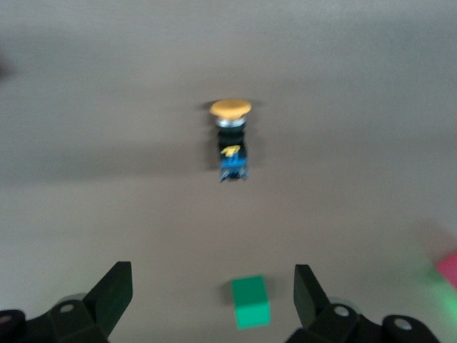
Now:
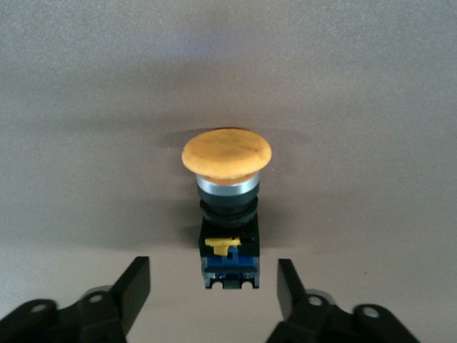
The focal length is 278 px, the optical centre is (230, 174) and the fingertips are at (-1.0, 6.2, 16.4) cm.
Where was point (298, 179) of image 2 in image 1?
[261, 124]
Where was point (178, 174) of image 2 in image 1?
[203, 125]
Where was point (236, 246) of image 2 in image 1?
[237, 151]
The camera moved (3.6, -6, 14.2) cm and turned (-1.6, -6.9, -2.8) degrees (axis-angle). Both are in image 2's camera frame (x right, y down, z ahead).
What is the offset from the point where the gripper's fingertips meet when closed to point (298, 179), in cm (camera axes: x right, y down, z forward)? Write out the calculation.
Match in image 1: (261, 124)
Lens distortion: small
Corrected for the turn = (261, 124) rotated by (1.6, 6.9, 2.8) degrees = (298, 117)
Parallax in y = 117 - 179 = -62 px
Pixels from centre = 117 - 174 = -57 px
Depth = (focal length * move down - pixels from centre * move ahead) / parallax = (278 * (-6) - (-57) * 14.2) / (-62) = (-1668 - (-809.4)) / (-62) = -858.6 / (-62) = 13.8 cm
Right of the camera = (x - centre x) * depth / focal length = (298 - 230) * 13.8 / 278 = 3.4 cm
Down from the camera = (y - centre y) * depth / focal length = (179 - 174) * 13.8 / 278 = 0.2 cm
From the fingertips = (right, down, depth) - fingertips = (3.4, 0.2, 13.8) - (-1.0, 6.2, 16.4) = (4.4, -6.0, -2.6) cm
Between the fingers? no
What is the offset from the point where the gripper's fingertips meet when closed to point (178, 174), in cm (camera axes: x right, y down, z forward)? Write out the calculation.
Match in image 1: (203, 125)
Lens distortion: small
Corrected for the turn = (203, 125) rotated by (1.6, 6.9, 2.8) degrees = (239, 117)
Parallax in x = 239 - 178 = 61 px
Pixels from centre = 239 - 230 = 9 px
Depth = (focal length * move right - pixels from centre * move ahead) / parallax = (278 * 3.6 - 9 * 14.2) / 61 = (1000.8 - 127.8) / 61 = 873 / 61 = 14.3 cm
Right of the camera = (x - centre x) * depth / focal length = (178 - 230) * 14.3 / 278 = -2.7 cm
Down from the camera = (y - centre y) * depth / focal length = (174 - 174) * 14.3 / 278 = 0.0 cm
From the fingertips = (right, down, depth) - fingertips = (-2.7, 0.0, 14.3) - (-1.0, 6.2, 16.4) = (-1.7, -6.2, -2.1) cm
Between the fingers? no
